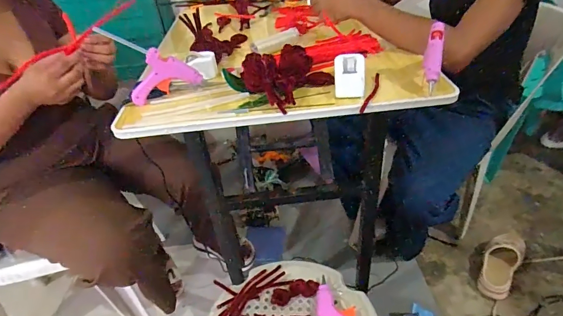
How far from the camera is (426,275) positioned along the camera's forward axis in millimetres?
1165

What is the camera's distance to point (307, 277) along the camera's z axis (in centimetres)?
67.1

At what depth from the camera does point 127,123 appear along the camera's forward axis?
598mm

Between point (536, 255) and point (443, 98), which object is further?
point (536, 255)

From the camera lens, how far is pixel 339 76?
0.60 metres

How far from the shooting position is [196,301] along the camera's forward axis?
1072 mm

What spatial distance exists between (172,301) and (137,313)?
9.4cm

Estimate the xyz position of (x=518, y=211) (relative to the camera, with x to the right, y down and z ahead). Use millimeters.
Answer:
(899, 203, 1340)

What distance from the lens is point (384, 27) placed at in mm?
774

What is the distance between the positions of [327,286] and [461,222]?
0.79 metres

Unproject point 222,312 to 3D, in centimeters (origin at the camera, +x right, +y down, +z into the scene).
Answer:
(-10.6, 27.9, 63.8)

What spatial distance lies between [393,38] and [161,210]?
991mm

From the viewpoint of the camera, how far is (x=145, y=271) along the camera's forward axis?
96.6 centimetres

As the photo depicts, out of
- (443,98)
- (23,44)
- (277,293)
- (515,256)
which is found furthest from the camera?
(515,256)

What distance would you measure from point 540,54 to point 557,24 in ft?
0.28

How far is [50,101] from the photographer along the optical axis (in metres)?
0.62

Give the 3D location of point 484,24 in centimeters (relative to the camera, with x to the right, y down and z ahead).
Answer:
(41.7, -27.4, 72.7)

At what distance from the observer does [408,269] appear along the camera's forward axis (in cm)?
109.4

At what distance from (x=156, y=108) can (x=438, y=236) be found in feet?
3.48

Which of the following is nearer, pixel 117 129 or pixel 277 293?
pixel 117 129

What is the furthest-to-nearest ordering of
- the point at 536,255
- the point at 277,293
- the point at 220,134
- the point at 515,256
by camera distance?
the point at 536,255 > the point at 515,256 > the point at 220,134 > the point at 277,293

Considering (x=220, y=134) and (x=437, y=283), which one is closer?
(x=220, y=134)

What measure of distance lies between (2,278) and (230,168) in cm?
58.6
